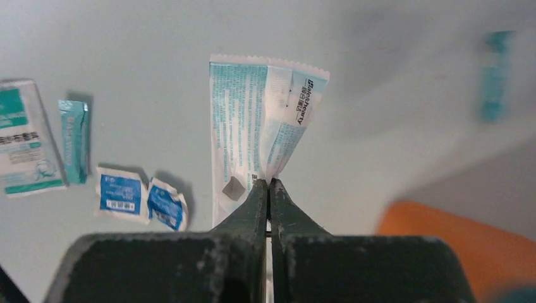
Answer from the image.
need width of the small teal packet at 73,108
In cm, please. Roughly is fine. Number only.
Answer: 2
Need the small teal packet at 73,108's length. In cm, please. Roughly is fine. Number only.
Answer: 7
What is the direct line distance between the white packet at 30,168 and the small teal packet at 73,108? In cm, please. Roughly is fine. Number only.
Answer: 7
